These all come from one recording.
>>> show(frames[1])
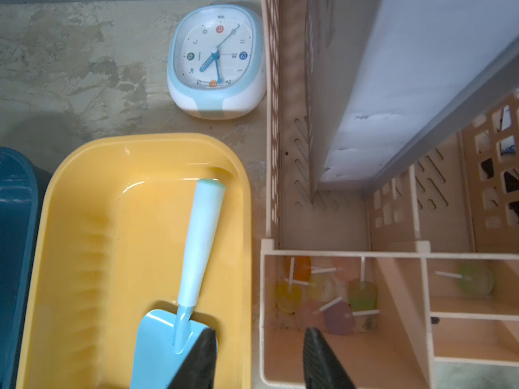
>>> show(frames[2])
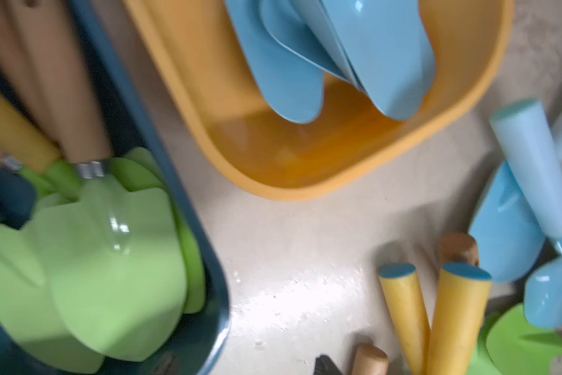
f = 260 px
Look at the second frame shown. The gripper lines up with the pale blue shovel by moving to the right.
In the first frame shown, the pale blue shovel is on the left.
